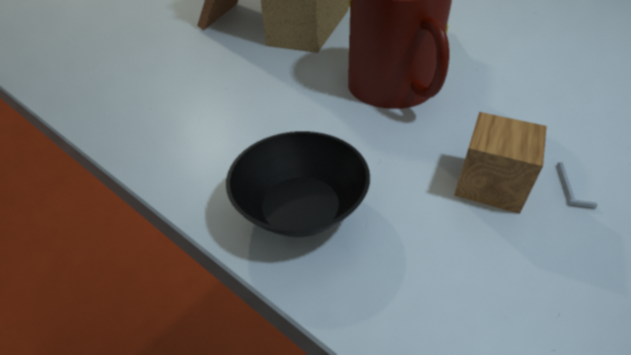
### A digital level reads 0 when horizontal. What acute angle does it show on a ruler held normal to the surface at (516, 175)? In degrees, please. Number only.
0

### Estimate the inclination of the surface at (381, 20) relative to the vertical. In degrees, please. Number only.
0

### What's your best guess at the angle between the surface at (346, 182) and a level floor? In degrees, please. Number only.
55

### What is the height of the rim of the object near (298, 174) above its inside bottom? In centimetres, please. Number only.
2.9

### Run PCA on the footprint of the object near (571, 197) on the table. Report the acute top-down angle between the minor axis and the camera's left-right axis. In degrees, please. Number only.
14

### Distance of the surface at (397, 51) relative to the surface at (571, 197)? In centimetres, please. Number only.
17.3

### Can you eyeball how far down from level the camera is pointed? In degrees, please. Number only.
44

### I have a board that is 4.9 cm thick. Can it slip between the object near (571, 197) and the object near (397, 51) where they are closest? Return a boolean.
True

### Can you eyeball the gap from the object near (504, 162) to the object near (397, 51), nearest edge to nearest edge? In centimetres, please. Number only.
4.4

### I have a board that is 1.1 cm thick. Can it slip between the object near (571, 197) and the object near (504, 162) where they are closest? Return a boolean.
True

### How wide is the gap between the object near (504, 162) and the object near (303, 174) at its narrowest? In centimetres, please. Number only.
6.5

